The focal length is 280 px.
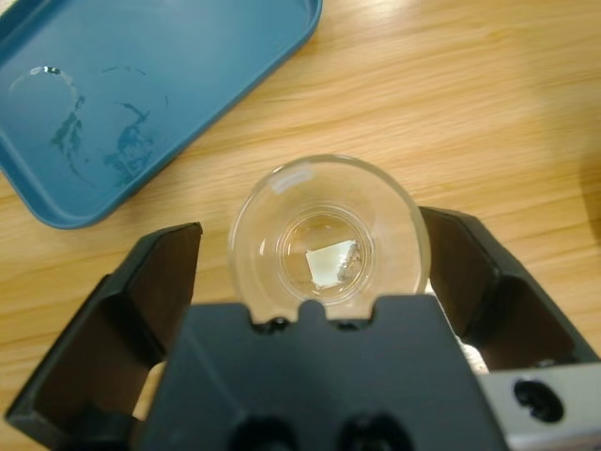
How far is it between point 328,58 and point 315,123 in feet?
0.15

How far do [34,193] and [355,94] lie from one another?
0.23 metres

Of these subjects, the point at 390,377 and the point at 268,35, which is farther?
the point at 268,35

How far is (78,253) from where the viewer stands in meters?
0.19

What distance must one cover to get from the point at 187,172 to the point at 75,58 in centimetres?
11.9

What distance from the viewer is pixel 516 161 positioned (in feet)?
0.59

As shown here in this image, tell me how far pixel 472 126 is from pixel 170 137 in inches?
7.88

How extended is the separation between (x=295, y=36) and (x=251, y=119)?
0.06 metres

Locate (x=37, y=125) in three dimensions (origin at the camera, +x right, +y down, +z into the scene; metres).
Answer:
(-0.191, -0.084, 0.192)

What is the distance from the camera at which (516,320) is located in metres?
0.07

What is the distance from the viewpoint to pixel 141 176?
17.8 centimetres

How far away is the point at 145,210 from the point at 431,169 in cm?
19.1

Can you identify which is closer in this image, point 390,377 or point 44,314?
point 390,377

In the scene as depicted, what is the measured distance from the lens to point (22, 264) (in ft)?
0.62

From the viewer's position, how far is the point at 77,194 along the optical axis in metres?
0.19

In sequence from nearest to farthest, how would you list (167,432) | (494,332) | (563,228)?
(167,432) < (494,332) < (563,228)

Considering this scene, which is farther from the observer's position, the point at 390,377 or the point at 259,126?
the point at 259,126

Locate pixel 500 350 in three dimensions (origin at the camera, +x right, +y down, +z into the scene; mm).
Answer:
(53, 29, 76)

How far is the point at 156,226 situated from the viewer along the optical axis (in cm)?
18.6

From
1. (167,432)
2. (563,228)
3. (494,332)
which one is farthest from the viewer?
(563,228)

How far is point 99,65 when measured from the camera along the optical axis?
0.19 meters

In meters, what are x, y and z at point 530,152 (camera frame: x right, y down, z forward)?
(0.145, -0.059, 0.179)

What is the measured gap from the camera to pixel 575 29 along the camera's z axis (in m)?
0.18
